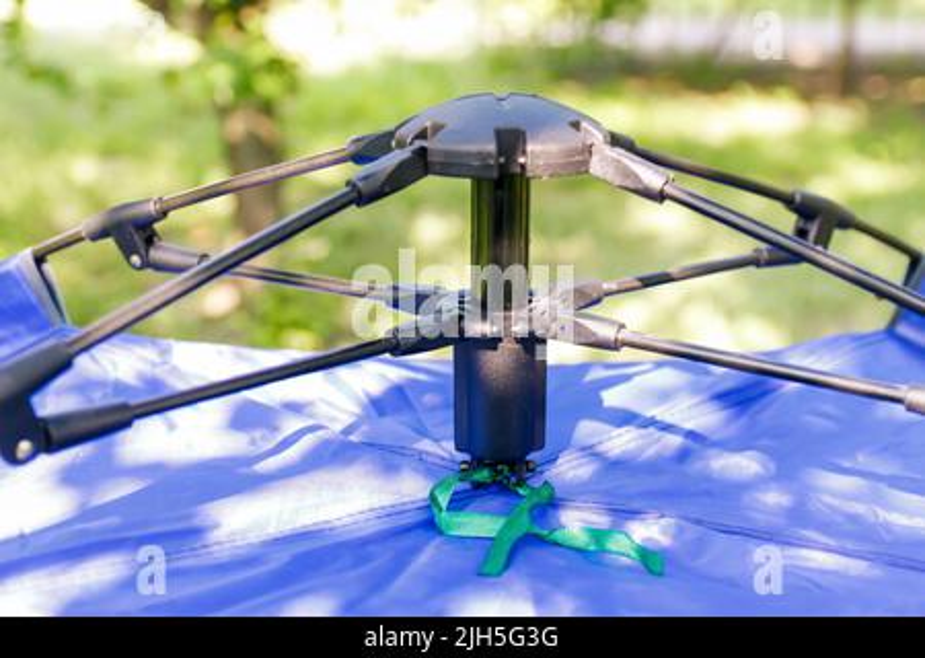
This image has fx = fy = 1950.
Question: Looking at the metal tent pole at pixel <506, 354>, how wide is it (centimeters)? Leave out the unit.
Answer: 3.6

Question: how long is the black rubber cap actually, not in the image
(Unit: centimeters) Leave out the unit.
Answer: 8.7

Question: longest dimension the metal tent pole at pixel <506, 354>
(Unit: centimeters) Leave out the unit.
Answer: 12.1

